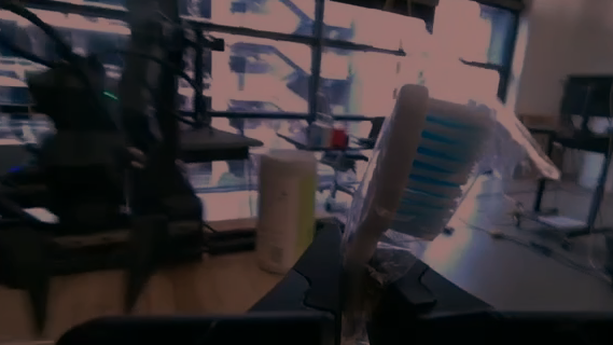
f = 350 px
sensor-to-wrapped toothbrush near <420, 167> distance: 0.07 metres
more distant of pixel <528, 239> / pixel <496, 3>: pixel <496, 3>
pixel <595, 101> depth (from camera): 2.61 metres
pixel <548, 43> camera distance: 4.33 metres
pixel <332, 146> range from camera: 2.48 metres
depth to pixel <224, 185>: 3.40 metres
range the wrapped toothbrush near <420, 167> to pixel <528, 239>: 3.41 metres
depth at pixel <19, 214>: 0.55 metres
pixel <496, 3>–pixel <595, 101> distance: 2.43 metres
